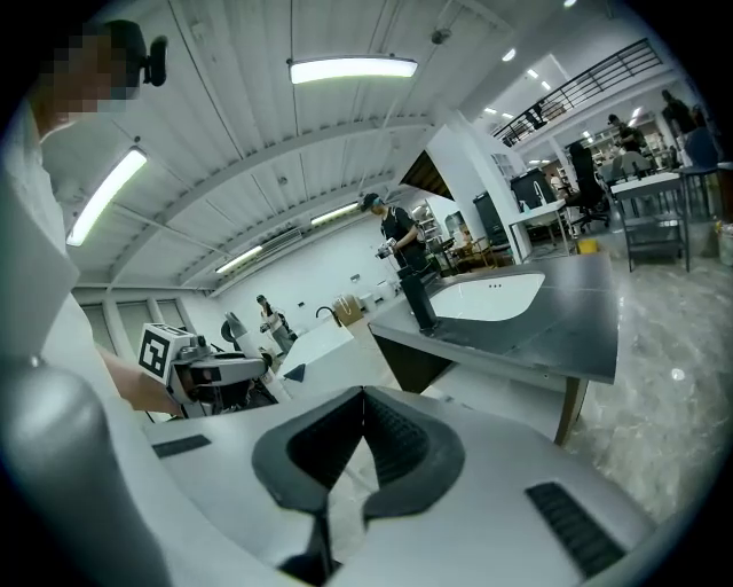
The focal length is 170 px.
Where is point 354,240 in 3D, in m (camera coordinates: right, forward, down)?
(-0.324, 4.368, -1.566)

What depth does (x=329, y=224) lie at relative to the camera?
415.8 cm

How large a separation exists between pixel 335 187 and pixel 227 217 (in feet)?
6.816

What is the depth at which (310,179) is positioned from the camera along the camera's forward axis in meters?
2.541

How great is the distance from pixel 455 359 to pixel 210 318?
16.439ft

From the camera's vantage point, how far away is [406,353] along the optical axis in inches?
35.35

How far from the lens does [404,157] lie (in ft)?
9.479

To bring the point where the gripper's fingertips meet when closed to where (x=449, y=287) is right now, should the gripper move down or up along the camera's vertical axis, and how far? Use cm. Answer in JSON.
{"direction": "up", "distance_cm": 11.4}

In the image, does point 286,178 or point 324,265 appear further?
point 324,265

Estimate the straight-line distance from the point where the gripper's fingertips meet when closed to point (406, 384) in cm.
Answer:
93.5

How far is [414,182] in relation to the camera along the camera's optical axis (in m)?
3.805

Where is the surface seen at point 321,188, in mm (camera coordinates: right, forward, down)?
(-876, 2945, -2147)

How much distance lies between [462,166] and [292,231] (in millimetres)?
3781

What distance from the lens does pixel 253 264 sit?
12.772 feet

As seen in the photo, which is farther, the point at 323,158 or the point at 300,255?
the point at 300,255

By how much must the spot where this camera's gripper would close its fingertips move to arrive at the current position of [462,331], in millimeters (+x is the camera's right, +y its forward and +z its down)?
(220, 252, 17)

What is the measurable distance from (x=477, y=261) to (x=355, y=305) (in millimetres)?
2844

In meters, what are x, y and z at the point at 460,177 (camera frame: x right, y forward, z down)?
(1.653, 2.464, -2.170)

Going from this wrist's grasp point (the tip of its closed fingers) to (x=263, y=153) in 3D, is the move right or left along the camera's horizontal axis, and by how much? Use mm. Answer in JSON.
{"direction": "left", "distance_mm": 1190}

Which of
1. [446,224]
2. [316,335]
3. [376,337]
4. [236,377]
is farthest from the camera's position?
[446,224]

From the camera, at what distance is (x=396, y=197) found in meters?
4.048

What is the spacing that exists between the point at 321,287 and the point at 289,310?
1.005 m

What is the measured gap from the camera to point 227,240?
109.70 inches

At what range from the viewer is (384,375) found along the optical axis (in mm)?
1645

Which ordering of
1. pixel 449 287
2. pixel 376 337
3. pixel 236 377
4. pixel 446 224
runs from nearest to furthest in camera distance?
pixel 236 377 < pixel 449 287 < pixel 376 337 < pixel 446 224

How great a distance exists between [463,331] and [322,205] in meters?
3.726

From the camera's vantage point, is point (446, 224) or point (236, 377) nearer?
point (236, 377)
